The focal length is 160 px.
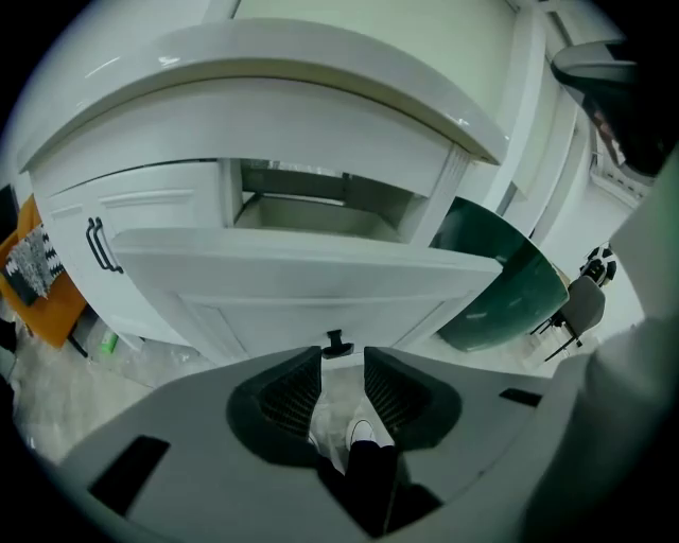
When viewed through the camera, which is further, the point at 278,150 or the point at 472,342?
the point at 472,342

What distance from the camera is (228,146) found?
0.127 metres

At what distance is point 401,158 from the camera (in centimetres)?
17.3

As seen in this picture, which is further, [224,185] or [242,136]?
[224,185]

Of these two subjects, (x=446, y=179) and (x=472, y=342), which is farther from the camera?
(x=472, y=342)

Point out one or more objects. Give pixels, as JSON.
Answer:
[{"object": "white counter", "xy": [319, 73]}, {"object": "drawer", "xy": [308, 265]}]

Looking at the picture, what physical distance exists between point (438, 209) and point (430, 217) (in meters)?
0.020

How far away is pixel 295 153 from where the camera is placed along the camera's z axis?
150mm

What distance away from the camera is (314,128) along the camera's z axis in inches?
5.37

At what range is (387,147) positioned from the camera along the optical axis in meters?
0.162

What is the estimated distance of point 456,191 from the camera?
0.700ft

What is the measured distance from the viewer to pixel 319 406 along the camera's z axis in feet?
1.525

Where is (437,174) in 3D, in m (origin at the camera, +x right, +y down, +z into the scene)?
(0.142, -0.142, 0.193)

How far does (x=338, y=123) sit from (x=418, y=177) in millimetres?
128

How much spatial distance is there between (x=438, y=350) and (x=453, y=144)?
3.172ft

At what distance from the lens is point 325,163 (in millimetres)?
165

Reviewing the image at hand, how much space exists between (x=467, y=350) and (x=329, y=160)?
1146mm

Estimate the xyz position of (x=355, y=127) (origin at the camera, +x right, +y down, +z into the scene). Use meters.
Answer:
(0.017, -0.158, 0.142)
